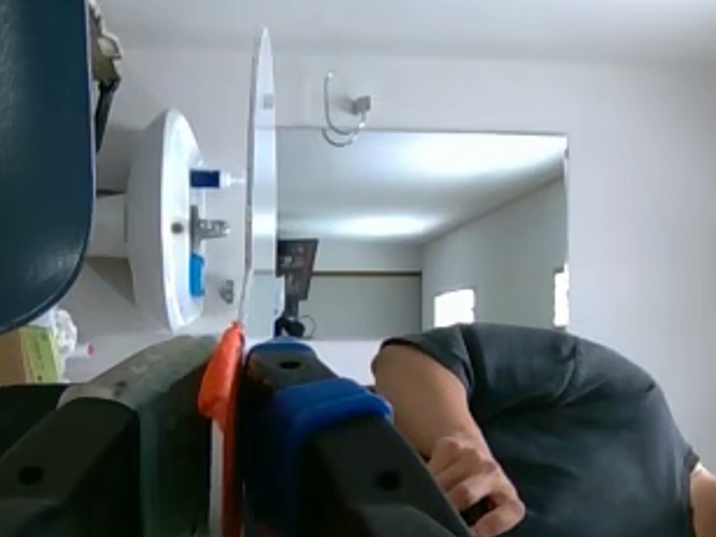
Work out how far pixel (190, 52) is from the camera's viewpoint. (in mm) 2599mm
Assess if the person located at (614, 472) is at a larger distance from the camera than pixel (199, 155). No
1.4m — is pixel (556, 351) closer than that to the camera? Yes
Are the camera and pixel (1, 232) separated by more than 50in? No
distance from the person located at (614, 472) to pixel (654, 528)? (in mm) 81mm
